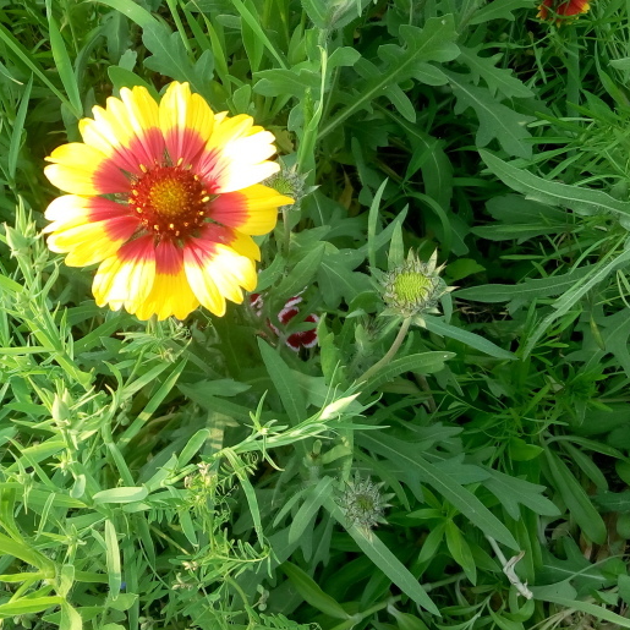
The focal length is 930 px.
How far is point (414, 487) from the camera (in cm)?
29.8
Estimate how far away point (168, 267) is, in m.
0.243
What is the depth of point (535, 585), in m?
0.318
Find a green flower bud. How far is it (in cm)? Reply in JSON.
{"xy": [415, 285], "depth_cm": 23.3}
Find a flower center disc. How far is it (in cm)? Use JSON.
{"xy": [169, 202], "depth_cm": 25.0}
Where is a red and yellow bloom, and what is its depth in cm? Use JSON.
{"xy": [164, 202], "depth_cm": 24.9}
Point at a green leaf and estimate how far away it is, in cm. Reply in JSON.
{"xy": [564, 193], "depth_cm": 27.1}
